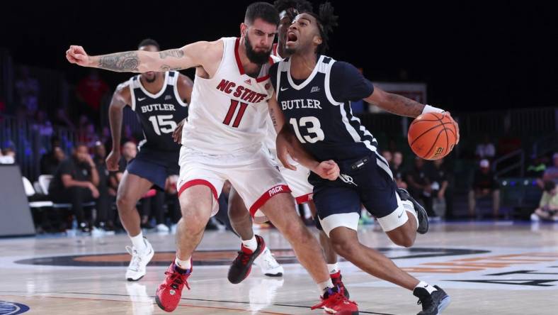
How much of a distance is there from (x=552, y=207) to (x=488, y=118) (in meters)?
7.51

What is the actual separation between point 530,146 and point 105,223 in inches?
514

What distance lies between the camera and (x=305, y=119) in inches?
193

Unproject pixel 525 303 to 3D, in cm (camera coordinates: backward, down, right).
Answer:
(-486, 86, 146)

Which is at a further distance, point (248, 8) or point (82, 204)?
point (82, 204)

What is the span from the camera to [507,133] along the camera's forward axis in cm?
2353

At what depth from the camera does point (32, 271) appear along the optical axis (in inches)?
298

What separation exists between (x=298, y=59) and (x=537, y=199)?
14850 millimetres

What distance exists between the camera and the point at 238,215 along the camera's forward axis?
20.6ft

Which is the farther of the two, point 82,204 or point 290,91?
point 82,204

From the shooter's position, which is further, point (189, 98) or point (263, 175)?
point (189, 98)

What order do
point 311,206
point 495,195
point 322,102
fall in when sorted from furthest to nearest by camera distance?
point 495,195 → point 311,206 → point 322,102

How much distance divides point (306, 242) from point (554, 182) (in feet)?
43.4

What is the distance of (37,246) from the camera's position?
1117cm

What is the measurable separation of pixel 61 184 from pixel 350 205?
10.0 metres

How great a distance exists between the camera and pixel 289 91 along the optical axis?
494 centimetres

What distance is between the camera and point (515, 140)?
22531 mm

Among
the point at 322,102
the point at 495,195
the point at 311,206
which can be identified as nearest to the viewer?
the point at 322,102

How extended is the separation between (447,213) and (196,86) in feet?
47.9

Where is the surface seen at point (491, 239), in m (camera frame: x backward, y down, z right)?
(-11.32, 1.13, 2.93)

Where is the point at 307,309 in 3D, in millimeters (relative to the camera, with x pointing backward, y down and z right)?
(-4855, 900, 170)

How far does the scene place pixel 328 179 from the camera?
16.4 feet

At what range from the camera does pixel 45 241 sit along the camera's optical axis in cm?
1235
